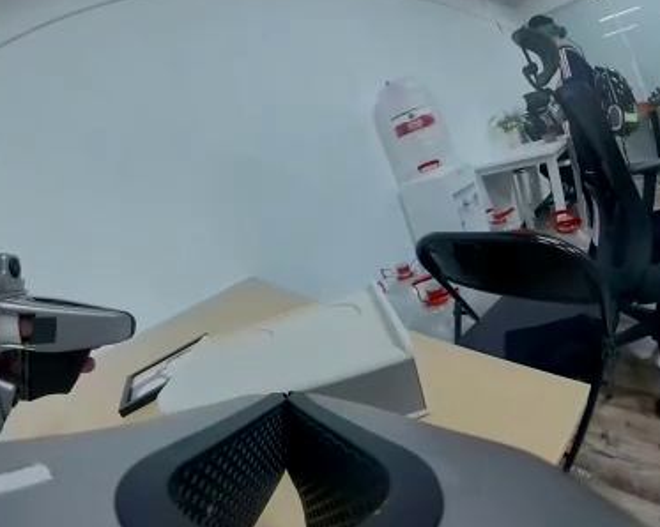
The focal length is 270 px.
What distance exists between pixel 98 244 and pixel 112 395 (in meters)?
0.58

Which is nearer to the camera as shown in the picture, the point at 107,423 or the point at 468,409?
the point at 468,409

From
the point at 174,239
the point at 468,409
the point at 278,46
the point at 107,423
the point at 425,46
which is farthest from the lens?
the point at 425,46

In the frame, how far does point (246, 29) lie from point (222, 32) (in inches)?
4.75

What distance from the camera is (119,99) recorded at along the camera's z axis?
0.71 meters

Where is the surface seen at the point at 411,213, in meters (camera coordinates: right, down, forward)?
(0.423, -0.259, 1.363)

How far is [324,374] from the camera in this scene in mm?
202

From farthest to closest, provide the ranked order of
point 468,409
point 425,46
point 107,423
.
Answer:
point 425,46
point 107,423
point 468,409

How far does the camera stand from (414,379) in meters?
0.20

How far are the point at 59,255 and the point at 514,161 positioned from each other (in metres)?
2.25

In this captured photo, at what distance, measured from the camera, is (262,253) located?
1.02 metres

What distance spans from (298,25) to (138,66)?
786 mm

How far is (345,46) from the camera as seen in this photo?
120.2cm

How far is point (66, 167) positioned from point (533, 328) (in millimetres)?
1556

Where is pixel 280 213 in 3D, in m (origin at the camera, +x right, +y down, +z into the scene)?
(-0.197, -0.205, 1.053)

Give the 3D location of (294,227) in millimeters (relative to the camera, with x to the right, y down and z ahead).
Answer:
(-144, -151, 1087)

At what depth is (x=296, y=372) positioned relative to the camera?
0.709 feet

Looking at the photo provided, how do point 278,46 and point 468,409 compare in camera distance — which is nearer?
point 468,409

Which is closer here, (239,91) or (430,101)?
(239,91)

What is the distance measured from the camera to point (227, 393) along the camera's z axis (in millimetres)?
213

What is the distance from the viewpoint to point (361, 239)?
49.71 inches

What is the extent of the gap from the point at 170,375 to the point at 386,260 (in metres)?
1.12

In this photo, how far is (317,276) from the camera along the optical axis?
114.9 cm
